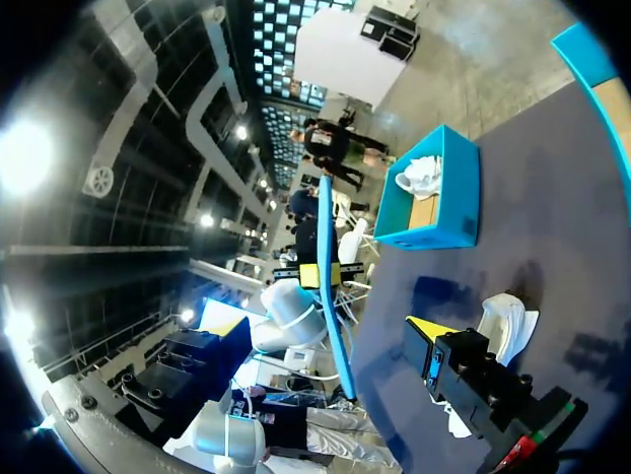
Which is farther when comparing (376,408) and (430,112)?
(430,112)

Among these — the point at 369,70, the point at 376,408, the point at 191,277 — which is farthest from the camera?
the point at 191,277

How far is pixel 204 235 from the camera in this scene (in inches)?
241.19

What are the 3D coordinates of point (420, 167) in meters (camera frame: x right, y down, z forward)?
(0.323, -0.217, 0.582)

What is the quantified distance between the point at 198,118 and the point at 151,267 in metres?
3.875

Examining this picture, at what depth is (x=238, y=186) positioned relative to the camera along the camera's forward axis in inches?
270.91

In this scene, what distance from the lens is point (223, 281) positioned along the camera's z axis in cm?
581.8

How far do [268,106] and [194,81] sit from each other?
3.204 m

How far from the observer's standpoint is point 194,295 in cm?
583.1

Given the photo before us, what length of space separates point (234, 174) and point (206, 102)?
2.809m

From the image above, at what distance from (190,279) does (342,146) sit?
5775mm

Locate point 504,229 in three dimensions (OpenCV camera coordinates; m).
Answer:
(0.407, -0.019, 0.328)

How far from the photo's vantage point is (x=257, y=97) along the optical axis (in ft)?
19.619

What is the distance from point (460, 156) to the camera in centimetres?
42.8

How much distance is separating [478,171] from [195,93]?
5.577m

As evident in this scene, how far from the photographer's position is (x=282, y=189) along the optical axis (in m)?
7.419

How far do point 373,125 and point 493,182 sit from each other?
19.288 feet

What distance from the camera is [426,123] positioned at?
2.309 m

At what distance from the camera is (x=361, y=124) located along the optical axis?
610.9 cm

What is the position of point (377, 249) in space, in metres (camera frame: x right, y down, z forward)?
(0.833, 0.161, 2.774)

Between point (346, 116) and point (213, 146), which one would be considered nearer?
point (213, 146)

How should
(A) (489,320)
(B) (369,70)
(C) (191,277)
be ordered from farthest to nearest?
(C) (191,277) → (B) (369,70) → (A) (489,320)

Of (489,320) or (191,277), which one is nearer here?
(489,320)
